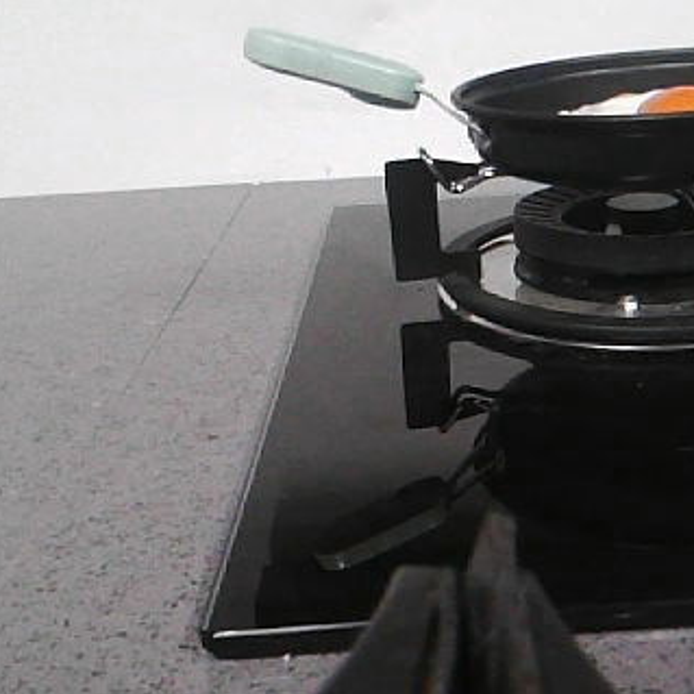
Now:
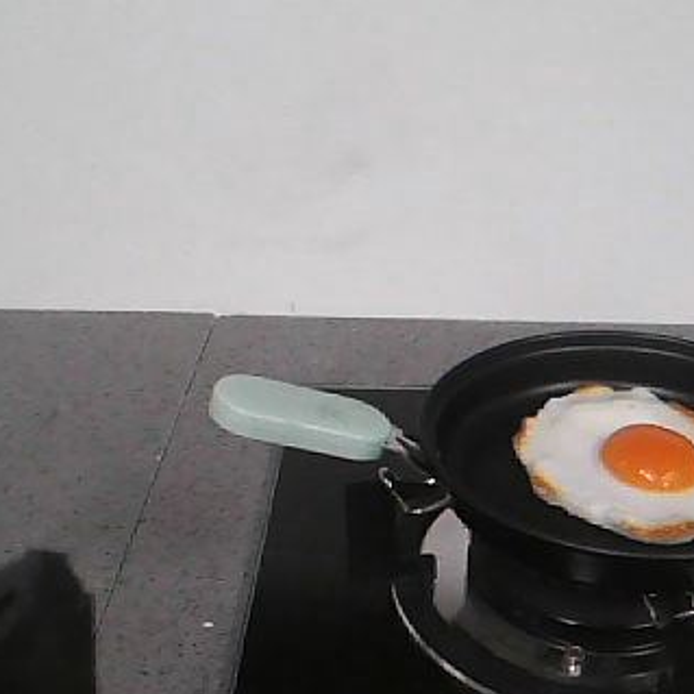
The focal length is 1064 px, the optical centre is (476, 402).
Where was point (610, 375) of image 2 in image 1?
[640, 92]
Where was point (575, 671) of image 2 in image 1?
[629, 310]
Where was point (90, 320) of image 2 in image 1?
[134, 194]
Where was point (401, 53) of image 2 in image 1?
out of view
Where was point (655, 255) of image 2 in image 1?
hidden
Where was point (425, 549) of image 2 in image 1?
[471, 263]
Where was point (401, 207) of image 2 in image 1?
[425, 52]
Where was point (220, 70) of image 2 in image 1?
out of view
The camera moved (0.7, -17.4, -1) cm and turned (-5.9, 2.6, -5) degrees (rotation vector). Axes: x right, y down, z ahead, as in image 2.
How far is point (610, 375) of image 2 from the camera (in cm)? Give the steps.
Match in image 1: (640, 92)
Lens distortion: small
Without the rotation = (640, 92) rotated by (5.9, -2.6, 5) degrees = (628, -14)
Shift in y = -14 - 375 = -389 px
Pixels from centre = -14 - 402 = -416 px
Depth = (focal length * move down - pixels from centre * move ahead) / shift = (1064 * (-17.4) - (-416) * (-1)) / (-389) = (-18513.6 - 416) / (-389) = -18929.6 / (-389) = 48.7 cm
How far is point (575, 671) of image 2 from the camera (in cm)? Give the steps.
Match in image 1: (629, 310)
Lens distortion: small
Without the rotation = (629, 310) rotated by (5.9, -2.6, 5) degrees = (594, 211)
Shift in y = 211 - 671 = -460 px
Pixels from centre = 211 - 402 = -191 px
Depth = (focal length * move down - pixels from centre * move ahead) / shift = (1064 * (-17.4) - (-191) * (-1)) / (-460) = (-18513.6 - 191) / (-460) = -18704.6 / (-460) = 40.7 cm
